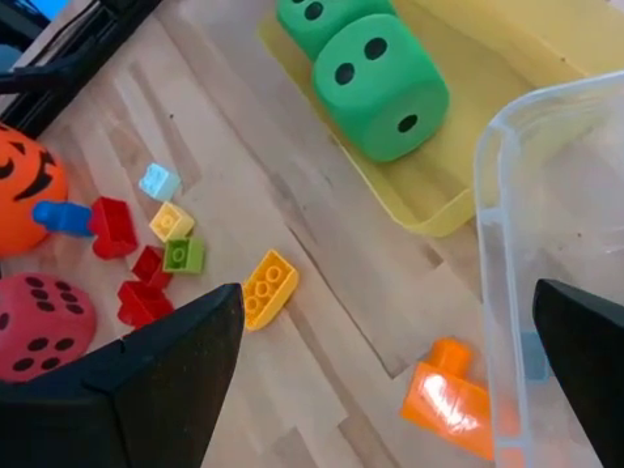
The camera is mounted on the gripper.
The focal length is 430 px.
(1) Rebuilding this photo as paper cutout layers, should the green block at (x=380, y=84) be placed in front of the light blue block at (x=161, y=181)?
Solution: yes
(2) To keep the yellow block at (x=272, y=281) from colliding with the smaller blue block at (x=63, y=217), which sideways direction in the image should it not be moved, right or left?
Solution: left
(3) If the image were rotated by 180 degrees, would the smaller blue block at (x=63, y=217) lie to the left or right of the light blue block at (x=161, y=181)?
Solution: right
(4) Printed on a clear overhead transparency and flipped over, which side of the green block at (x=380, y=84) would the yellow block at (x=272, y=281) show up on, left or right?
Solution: right
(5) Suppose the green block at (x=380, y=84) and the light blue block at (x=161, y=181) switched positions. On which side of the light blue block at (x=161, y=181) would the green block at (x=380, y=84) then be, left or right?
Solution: left
